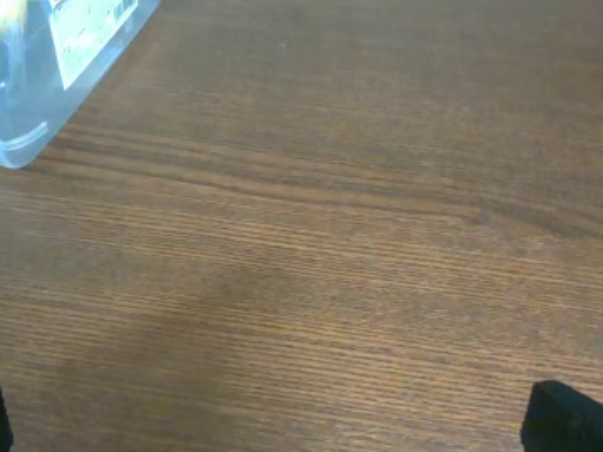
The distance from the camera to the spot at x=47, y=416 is 19.4 cm.
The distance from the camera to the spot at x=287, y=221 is 25.7 cm.
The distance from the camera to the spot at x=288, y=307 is 23.1 cm.
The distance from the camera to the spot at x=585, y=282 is 25.7 cm.
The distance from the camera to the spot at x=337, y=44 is 34.1 cm.
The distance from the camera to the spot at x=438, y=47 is 35.0 cm.
